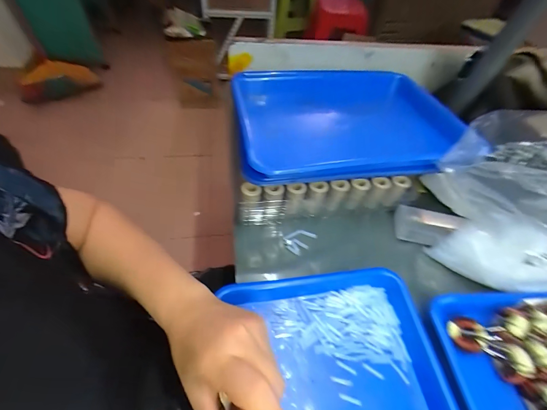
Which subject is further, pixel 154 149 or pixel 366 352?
pixel 154 149

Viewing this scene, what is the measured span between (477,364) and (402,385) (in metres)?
0.102

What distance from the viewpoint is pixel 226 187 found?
64.08 inches

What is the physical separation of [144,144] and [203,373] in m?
1.575

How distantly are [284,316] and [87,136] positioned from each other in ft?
5.659

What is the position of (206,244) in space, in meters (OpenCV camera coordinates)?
(-0.294, 0.172, 1.155)

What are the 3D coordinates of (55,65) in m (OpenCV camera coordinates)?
(-1.215, -0.778, 1.471)

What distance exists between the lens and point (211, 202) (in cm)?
168.3

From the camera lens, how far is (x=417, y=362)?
31.2cm

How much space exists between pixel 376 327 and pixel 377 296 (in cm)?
3.7

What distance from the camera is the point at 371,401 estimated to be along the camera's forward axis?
28.9 cm

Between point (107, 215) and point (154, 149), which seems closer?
point (107, 215)

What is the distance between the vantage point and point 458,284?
37.3cm

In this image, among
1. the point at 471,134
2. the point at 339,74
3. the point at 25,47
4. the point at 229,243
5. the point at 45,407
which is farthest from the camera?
the point at 25,47

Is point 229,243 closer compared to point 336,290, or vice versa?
point 336,290

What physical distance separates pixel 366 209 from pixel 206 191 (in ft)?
4.435

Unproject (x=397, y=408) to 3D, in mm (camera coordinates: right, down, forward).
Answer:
(135, 222, 288)

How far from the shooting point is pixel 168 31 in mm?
1256

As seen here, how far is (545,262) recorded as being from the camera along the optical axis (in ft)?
1.062

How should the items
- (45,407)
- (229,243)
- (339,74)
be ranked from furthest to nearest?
(229,243)
(339,74)
(45,407)

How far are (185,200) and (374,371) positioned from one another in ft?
5.137

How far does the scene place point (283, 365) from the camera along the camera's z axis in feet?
0.999

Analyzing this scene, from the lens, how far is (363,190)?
38.6 cm
